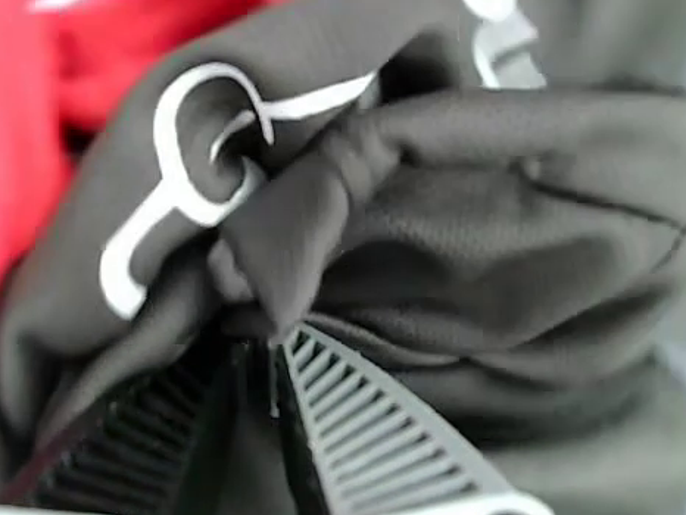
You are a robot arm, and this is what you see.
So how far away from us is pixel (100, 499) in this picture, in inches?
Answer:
I'd estimate 3.2 inches.
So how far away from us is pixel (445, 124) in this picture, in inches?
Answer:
I'd estimate 4.6 inches.
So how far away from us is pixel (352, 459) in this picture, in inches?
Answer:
I'd estimate 3.6 inches.
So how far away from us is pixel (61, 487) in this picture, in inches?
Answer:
I'd estimate 3.2 inches.
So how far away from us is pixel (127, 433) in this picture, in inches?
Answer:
I'd estimate 3.7 inches.
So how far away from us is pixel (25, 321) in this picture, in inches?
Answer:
I'd estimate 4.4 inches.
